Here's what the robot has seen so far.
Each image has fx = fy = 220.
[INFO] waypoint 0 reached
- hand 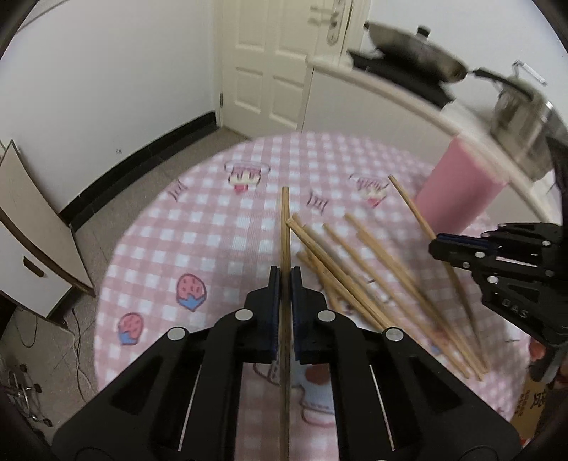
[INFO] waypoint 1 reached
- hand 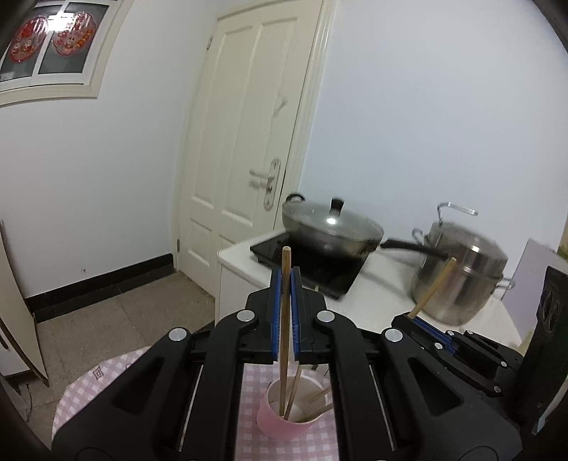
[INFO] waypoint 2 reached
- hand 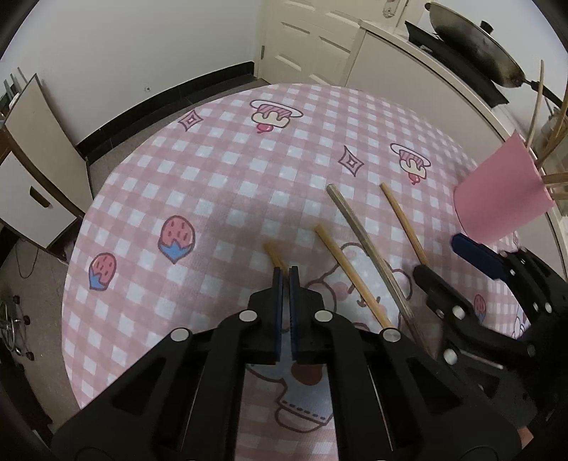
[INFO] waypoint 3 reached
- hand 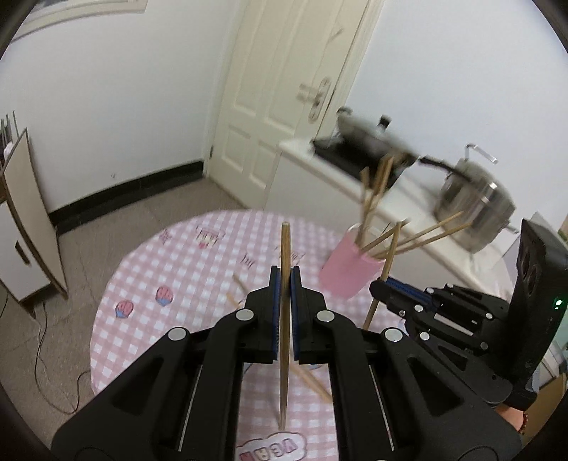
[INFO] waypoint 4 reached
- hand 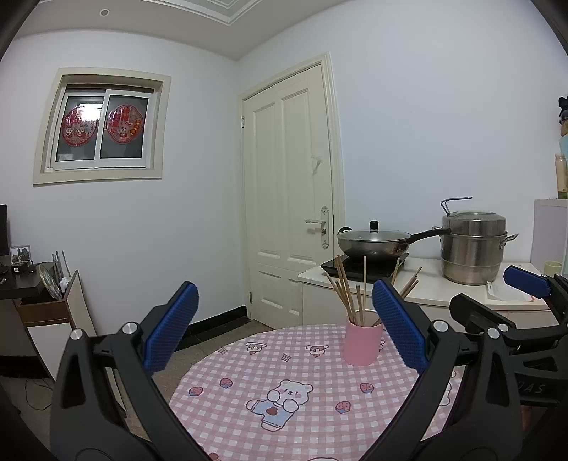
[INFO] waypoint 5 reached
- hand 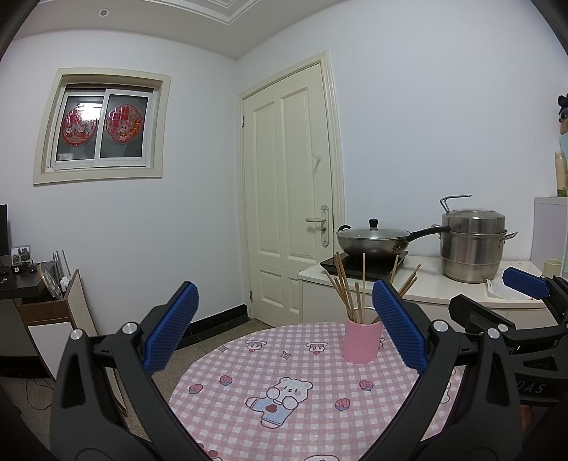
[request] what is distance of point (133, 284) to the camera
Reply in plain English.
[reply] Point (133, 284) sits 122.3 cm from the camera.
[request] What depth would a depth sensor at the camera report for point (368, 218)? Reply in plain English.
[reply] From where the picture was taken, point (368, 218) is about 112.8 cm away.
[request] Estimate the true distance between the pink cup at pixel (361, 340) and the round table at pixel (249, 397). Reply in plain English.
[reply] In the real scene, the pink cup at pixel (361, 340) and the round table at pixel (249, 397) are separated by 24.7 cm, point to point.
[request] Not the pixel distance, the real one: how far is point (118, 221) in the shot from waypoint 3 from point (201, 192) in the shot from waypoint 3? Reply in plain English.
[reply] The vector from point (118, 221) in the shot from waypoint 3 to point (201, 192) in the shot from waypoint 3 has a length of 69.3 cm.
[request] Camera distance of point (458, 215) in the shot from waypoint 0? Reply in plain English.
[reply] The camera is separated from point (458, 215) in the shot from waypoint 0 by 18.8 cm.
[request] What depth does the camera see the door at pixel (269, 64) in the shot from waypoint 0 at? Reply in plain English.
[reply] The distance from the camera to the door at pixel (269, 64) in the shot from waypoint 0 is 100.2 cm.
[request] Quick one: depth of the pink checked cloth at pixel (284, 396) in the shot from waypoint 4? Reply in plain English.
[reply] Looking through the camera, the pink checked cloth at pixel (284, 396) in the shot from waypoint 4 is about 30.6 cm away.
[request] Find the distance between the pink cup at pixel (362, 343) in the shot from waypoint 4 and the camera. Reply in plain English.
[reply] Seen from the camera, the pink cup at pixel (362, 343) in the shot from waypoint 4 lies at a depth of 37.3 cm.
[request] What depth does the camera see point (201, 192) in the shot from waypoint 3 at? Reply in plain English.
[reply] Seen from the camera, point (201, 192) in the shot from waypoint 3 lies at a depth of 162.0 cm.
